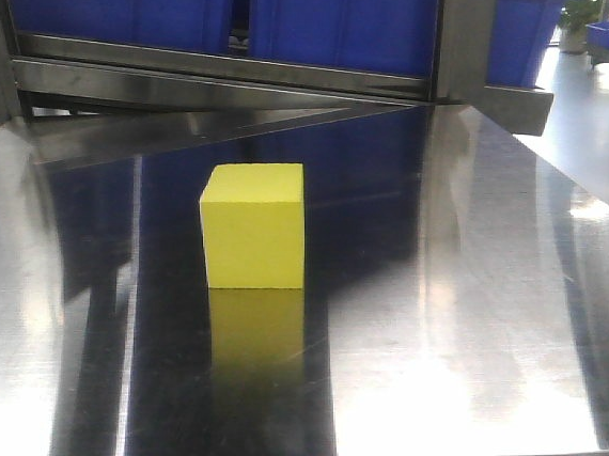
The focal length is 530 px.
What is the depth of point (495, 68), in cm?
80.8
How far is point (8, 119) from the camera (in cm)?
70.3
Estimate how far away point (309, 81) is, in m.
0.763
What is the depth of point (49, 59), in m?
0.722
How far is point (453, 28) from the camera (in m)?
0.702
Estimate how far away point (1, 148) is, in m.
0.715
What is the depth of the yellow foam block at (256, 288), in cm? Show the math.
Edge pixels: (208, 288), (303, 288)
Physical size ≈ 5.9 cm
Size in pixels = 303 - 208 = 95 px
Distance from the camera = focal length · physical size / size in pixels = 530 · 5.9 / 95 = 32.9 cm
